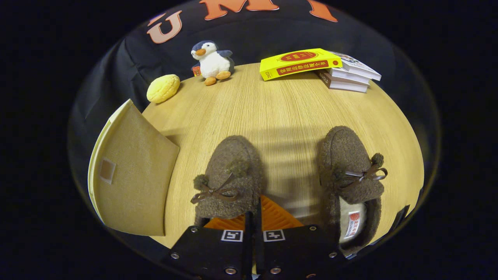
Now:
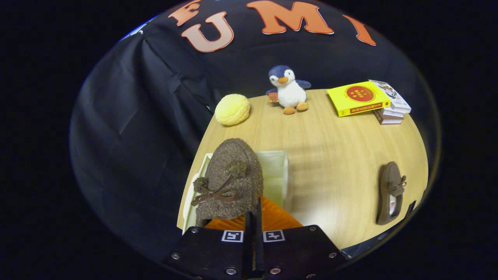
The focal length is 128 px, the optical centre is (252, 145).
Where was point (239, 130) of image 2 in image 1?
[166, 106]
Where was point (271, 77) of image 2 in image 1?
[192, 51]
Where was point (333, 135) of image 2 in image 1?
[250, 100]
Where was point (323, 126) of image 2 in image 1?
[240, 92]
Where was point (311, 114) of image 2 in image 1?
[234, 82]
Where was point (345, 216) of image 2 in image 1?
hidden
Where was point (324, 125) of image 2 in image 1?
[242, 91]
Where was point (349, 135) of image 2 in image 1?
[273, 98]
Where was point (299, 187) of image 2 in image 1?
hidden
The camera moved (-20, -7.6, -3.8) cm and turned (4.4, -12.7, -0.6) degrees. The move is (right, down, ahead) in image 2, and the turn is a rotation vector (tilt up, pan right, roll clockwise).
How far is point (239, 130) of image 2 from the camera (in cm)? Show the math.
Same point in image 1: (166, 106)
Lens distortion: too large to triangulate
Depth ≈ 52.9 cm
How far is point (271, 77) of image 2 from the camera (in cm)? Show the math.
Same point in image 1: (192, 51)
Lens distortion: too large to triangulate
Depth ≈ 39.6 cm
